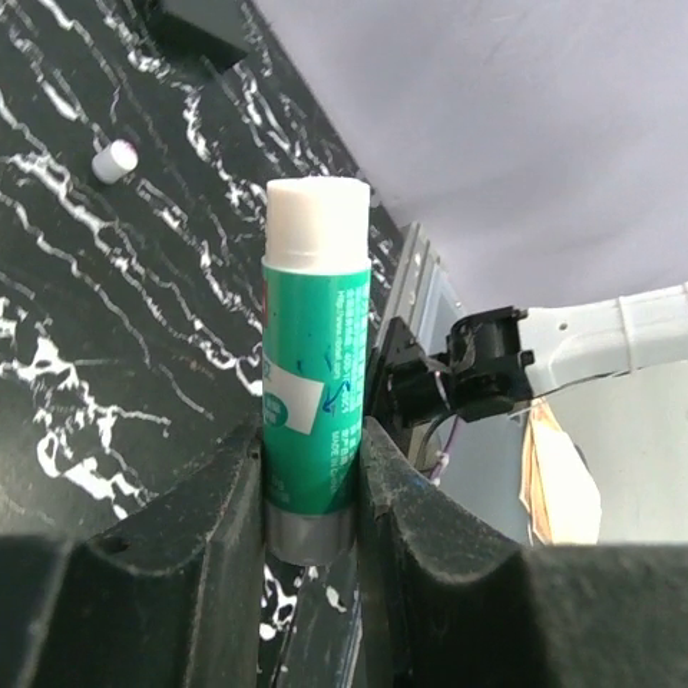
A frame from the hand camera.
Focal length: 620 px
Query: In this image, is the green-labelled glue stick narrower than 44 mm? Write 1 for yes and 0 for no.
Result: 1
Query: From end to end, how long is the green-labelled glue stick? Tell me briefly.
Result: 74 mm.
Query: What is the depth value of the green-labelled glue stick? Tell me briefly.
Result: About 103 mm from the camera.
